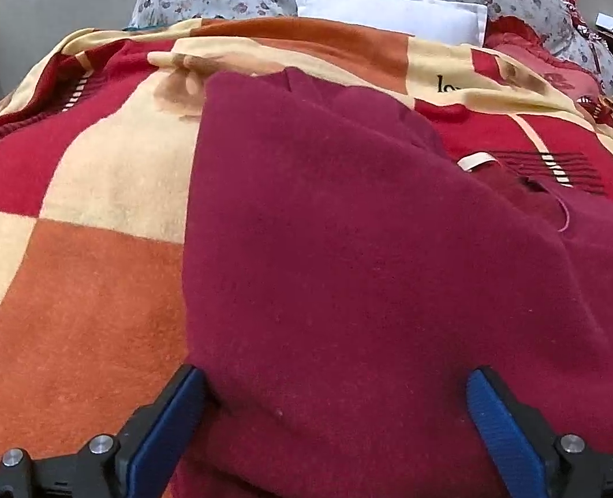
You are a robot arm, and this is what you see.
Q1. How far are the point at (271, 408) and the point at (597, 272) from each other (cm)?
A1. Straight line: 17.3 centimetres.

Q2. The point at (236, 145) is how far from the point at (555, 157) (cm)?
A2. Around 30.4 centimetres, point to point.

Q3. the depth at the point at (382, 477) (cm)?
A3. The depth is 8.6 centimetres.

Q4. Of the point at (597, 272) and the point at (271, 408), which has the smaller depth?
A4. The point at (271, 408), by the look of it.

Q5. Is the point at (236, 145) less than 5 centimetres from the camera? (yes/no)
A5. no

